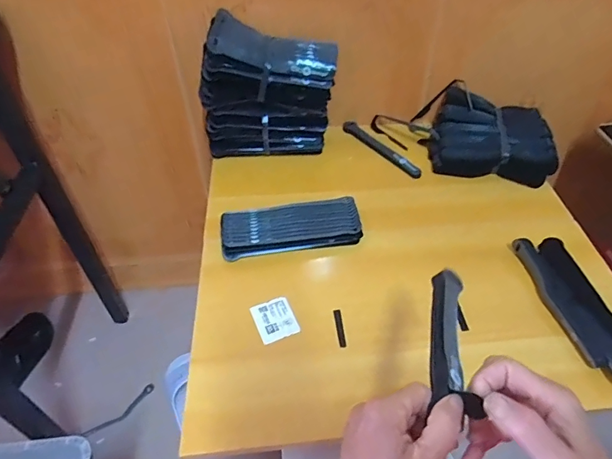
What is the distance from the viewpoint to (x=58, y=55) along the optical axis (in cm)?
74.7

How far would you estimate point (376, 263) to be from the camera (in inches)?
24.75

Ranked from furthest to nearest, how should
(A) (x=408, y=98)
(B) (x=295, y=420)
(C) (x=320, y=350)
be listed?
(A) (x=408, y=98), (C) (x=320, y=350), (B) (x=295, y=420)

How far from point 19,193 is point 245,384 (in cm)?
53.0

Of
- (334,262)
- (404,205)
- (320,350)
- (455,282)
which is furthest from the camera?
(404,205)

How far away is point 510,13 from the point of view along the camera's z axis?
0.97 m

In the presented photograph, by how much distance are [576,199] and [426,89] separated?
49.3cm

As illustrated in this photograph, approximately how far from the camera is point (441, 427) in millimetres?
260

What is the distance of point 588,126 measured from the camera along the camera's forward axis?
87.0cm

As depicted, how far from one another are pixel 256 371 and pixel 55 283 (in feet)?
2.72

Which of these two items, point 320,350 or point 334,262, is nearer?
point 320,350

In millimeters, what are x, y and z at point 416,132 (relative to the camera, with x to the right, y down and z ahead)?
(220, -193, 852)

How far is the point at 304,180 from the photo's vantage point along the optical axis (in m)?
0.86

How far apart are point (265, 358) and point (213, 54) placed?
450mm

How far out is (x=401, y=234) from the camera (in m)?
0.66

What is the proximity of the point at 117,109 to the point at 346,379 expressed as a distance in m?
0.65

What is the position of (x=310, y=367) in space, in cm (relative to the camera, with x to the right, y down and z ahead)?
(0.6, 16.8, 53.0)

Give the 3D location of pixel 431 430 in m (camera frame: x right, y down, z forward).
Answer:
(0.077, 0.122, 0.261)

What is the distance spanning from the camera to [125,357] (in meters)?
1.17

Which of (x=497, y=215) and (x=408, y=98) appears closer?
(x=497, y=215)

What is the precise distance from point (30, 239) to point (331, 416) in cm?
85.6

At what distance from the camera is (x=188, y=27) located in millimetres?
736

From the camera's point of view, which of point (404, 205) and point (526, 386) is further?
point (404, 205)
